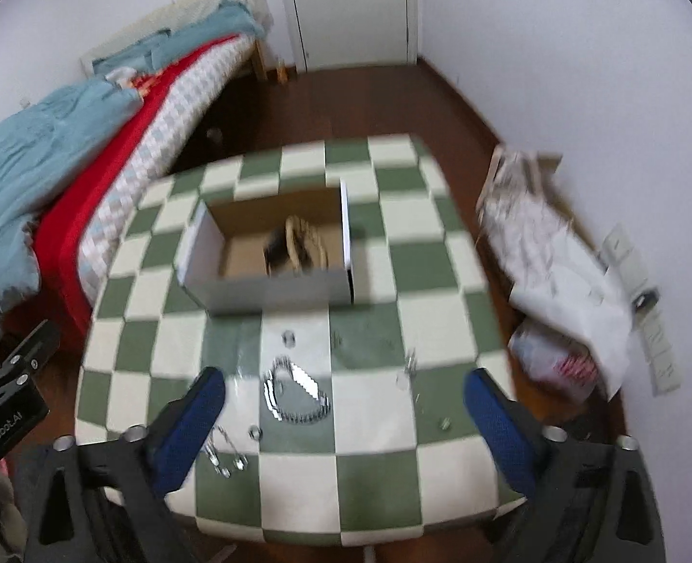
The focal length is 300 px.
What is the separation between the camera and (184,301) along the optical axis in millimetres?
350

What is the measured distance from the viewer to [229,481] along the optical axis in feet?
0.767

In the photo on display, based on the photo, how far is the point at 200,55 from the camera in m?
1.058

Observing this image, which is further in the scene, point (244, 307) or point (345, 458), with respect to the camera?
point (244, 307)

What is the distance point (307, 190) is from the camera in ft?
1.111

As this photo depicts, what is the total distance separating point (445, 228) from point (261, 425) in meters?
0.322

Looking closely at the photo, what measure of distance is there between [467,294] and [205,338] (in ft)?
1.015

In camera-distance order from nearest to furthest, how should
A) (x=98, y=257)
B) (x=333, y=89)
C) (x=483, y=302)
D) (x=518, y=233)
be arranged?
(x=483, y=302)
(x=98, y=257)
(x=518, y=233)
(x=333, y=89)

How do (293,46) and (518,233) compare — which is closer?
(518,233)

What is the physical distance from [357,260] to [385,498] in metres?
0.266

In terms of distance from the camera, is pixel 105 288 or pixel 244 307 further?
pixel 105 288

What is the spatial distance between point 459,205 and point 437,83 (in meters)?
1.240

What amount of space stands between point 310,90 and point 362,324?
6.128 ft

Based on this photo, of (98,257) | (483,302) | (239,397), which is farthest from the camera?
(98,257)

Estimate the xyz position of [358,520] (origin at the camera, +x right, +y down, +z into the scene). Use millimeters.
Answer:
(12, 219, 210)

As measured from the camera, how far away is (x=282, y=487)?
231 millimetres

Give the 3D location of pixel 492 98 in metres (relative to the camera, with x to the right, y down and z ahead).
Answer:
(0.670, -0.839, 1.062)

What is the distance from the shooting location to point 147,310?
348mm

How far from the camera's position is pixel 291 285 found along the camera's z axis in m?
0.292

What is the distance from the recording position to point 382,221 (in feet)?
1.275

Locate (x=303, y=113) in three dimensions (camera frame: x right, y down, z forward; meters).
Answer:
(-0.235, -0.935, 1.466)

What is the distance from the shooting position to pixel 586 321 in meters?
0.462

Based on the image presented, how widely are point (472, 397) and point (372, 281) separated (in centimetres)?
25.0
